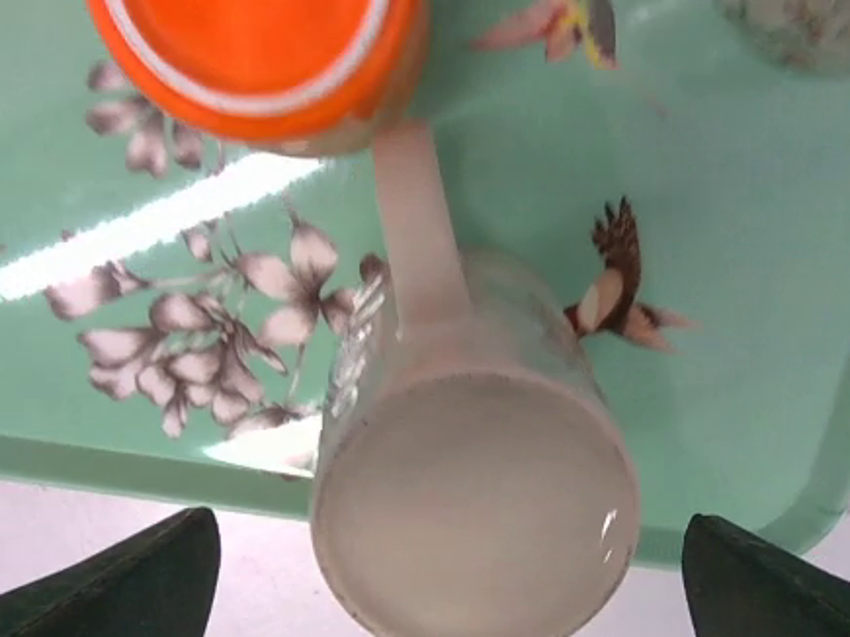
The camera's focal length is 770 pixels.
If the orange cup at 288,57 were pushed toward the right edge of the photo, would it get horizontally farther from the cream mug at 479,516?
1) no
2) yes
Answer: 1
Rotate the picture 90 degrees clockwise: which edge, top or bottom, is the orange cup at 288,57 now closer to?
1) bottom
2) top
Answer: 2
